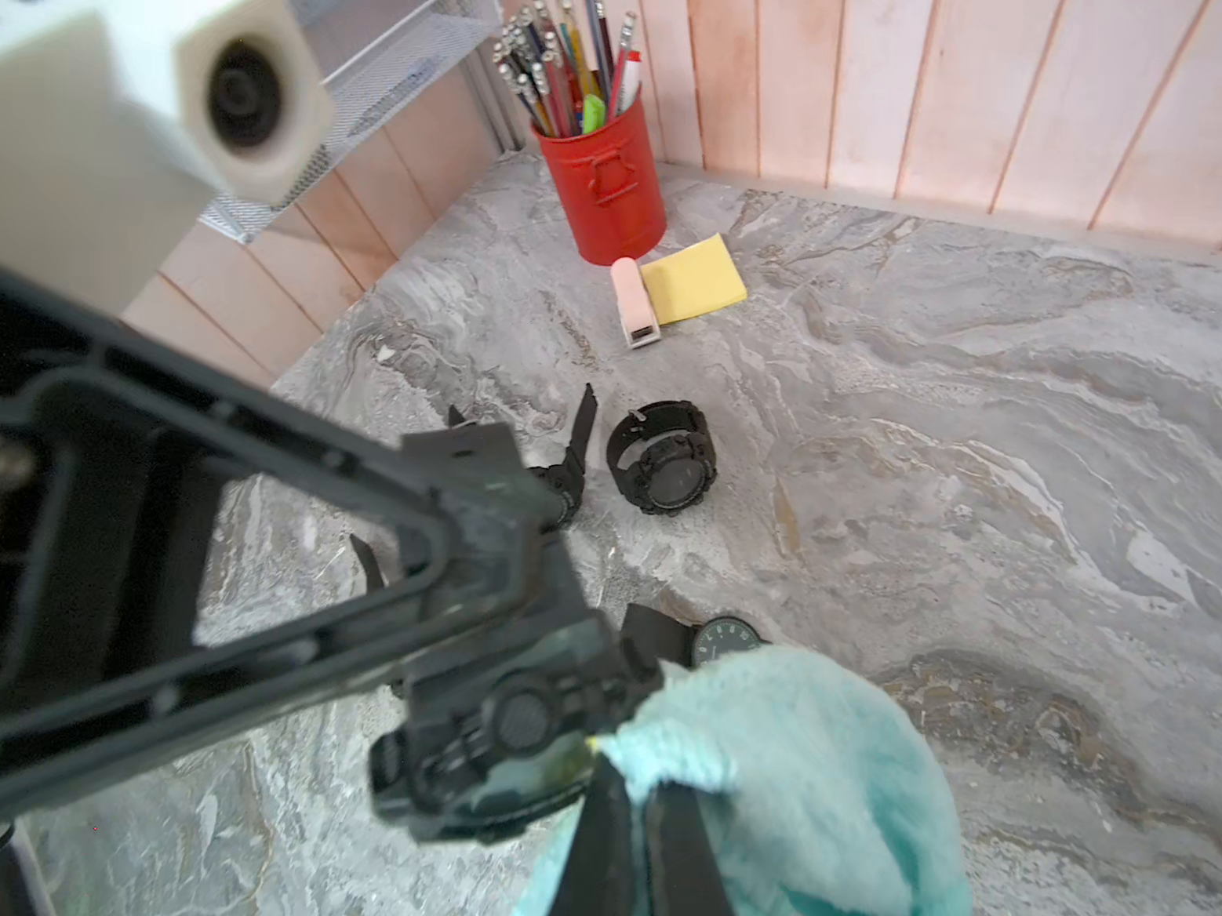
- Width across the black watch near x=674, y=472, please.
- roughly 6.6 centimeters
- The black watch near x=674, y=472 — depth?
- roughly 33.0 centimeters
